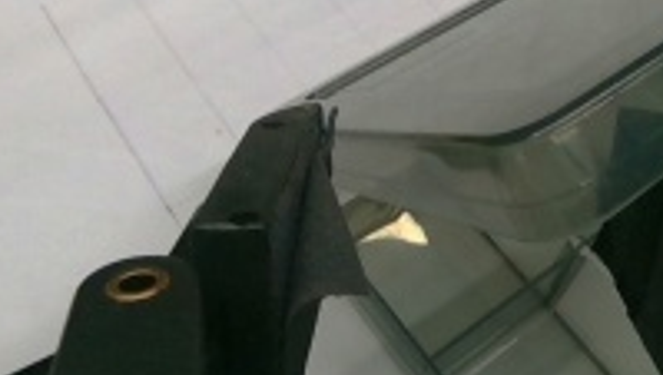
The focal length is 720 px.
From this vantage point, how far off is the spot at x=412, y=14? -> 26.7cm.
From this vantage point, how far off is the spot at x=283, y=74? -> 25.7cm.
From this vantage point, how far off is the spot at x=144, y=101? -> 25.3cm.
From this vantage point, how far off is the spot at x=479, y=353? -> 20.6cm.
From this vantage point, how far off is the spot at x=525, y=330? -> 20.8cm.
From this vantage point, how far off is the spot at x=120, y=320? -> 6.8cm.
